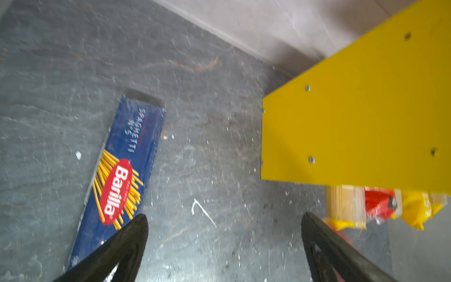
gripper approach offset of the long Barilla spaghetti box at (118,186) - 11 cm.
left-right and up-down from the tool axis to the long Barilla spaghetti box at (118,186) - Left: 15 cm, then down: 8 cm.
